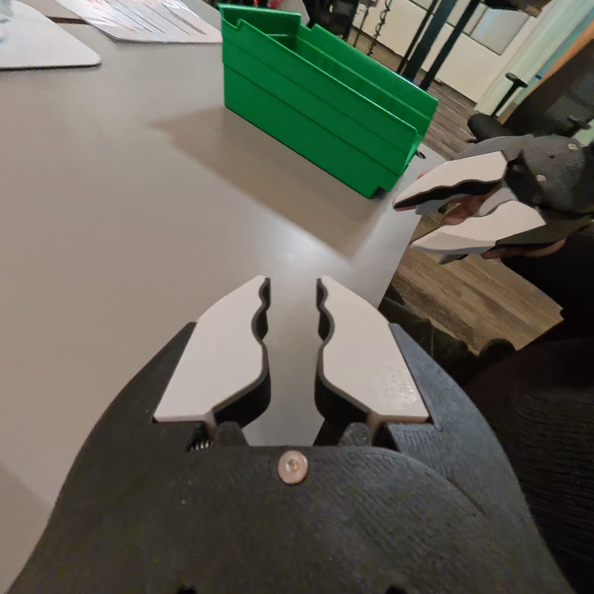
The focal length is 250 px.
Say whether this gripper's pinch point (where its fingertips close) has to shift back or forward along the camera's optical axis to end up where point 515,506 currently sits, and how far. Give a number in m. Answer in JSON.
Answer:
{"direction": "back", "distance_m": 0.096}

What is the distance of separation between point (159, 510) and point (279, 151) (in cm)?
40.3

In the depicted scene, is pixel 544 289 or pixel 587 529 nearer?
pixel 587 529

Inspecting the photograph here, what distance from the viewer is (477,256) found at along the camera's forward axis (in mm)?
1854

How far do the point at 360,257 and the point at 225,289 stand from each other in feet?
0.534

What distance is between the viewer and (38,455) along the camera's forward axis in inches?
4.93

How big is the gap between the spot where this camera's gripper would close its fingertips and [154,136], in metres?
0.282

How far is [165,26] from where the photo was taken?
0.465 meters

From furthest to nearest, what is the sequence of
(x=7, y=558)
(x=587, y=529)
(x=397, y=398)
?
(x=587, y=529) → (x=7, y=558) → (x=397, y=398)

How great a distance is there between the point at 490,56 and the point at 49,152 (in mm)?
7223

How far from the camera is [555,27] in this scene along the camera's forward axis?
3774 millimetres

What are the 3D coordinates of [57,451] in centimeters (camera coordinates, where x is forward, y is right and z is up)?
(12.8, -12.3, -8.0)

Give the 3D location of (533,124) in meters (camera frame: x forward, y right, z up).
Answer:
(1.845, 1.754, 1.275)

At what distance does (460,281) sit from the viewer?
1613 millimetres

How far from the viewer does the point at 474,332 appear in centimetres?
139.1

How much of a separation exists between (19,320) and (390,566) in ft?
0.720

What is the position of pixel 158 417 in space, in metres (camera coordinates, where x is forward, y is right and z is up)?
(0.063, -0.035, -0.030)

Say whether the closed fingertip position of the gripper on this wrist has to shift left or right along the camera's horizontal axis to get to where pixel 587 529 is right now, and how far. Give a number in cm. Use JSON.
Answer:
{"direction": "right", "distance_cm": 15.9}

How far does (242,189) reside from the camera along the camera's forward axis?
0.951 ft

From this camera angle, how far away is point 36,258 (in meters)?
0.176

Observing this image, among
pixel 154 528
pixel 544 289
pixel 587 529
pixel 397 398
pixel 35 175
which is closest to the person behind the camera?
pixel 154 528

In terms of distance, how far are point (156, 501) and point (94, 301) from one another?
0.573 ft

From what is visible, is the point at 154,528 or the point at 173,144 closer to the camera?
the point at 154,528

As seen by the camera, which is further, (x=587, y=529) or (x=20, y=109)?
(x=20, y=109)

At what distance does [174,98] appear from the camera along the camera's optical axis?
0.348 m

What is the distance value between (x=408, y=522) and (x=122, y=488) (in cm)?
5.5

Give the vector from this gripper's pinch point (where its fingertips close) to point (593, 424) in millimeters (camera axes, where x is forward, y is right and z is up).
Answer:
(18, 195, -92)
